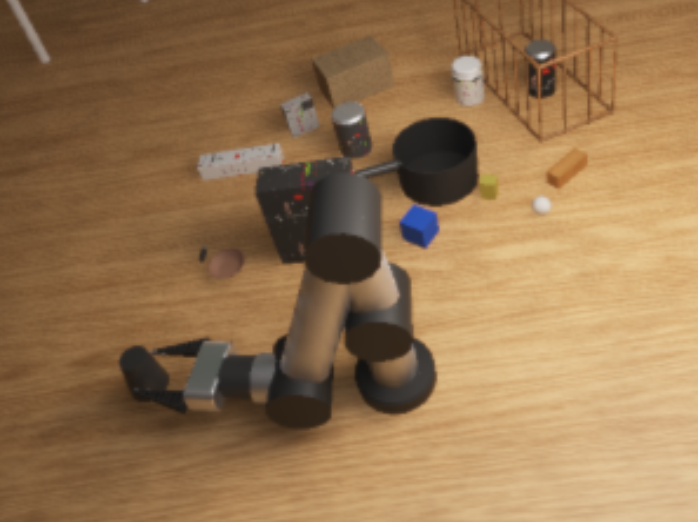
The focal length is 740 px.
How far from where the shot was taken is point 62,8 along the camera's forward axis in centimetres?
241.0

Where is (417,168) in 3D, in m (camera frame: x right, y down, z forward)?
(0.146, -0.198, 1.562)

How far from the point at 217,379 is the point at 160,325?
0.286 m

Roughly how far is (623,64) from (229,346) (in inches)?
43.39

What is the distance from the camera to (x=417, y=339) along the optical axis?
125.4 centimetres

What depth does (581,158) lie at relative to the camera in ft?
4.744

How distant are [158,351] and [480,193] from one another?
67.3cm

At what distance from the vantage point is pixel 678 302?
124.2 cm

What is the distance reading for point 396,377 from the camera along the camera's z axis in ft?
3.879

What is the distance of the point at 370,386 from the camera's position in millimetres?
1216

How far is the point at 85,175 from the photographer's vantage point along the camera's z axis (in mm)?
1776

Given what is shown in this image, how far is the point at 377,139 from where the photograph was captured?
5.423ft

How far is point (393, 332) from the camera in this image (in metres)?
1.063

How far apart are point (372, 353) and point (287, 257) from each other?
40.0 cm

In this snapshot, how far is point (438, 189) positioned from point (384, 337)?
1.522 ft

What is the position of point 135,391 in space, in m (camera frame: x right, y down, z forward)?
(-0.344, 0.205, 1.234)

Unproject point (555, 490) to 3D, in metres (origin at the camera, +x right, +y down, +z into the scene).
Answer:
(0.290, 0.316, 1.095)

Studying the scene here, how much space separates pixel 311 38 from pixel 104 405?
1124mm
